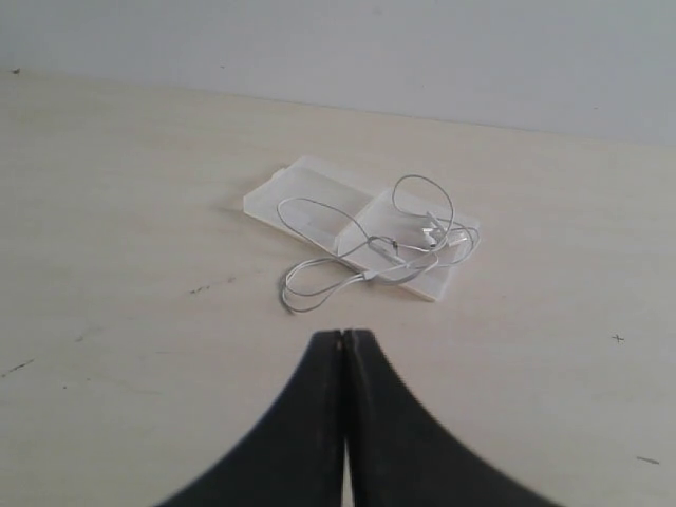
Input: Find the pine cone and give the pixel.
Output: There isn't a pine cone in this view.
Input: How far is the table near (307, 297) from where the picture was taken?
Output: I'd say 38.2 centimeters.
